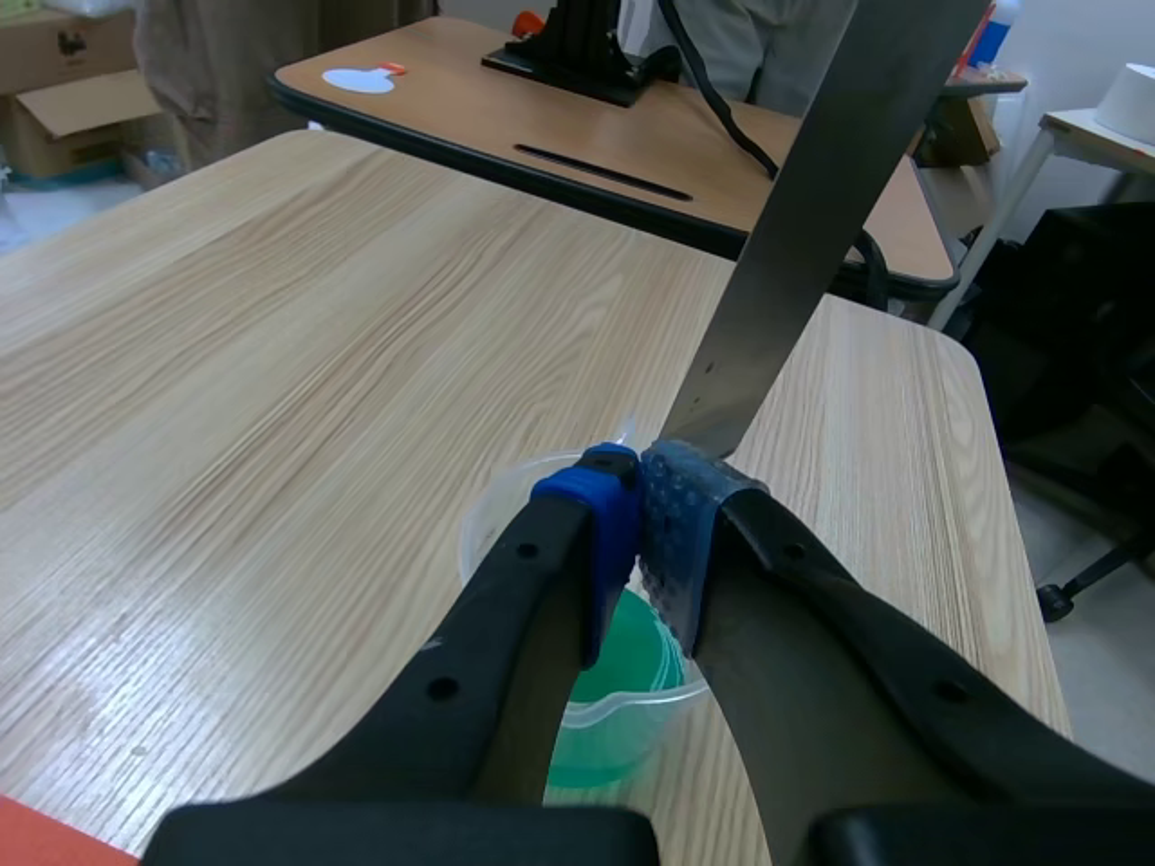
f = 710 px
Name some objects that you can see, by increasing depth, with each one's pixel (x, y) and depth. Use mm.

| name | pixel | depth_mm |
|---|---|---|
| cardboard box | [58, 130] | 1502 |
| cardboard box | [40, 49] | 1546 |
| black office chair | [1063, 325] | 1565 |

